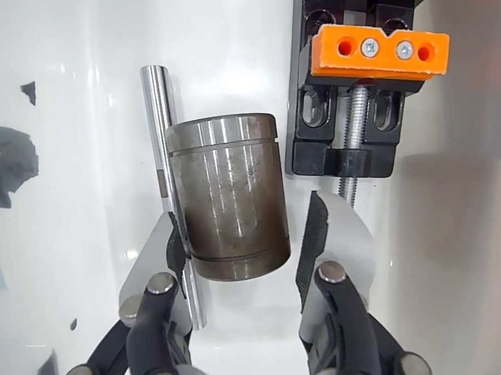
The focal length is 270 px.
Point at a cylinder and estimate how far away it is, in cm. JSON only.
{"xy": [225, 162], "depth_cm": 11.5}
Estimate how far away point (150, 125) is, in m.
0.145
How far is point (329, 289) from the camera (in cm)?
8.2
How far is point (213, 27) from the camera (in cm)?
14.0
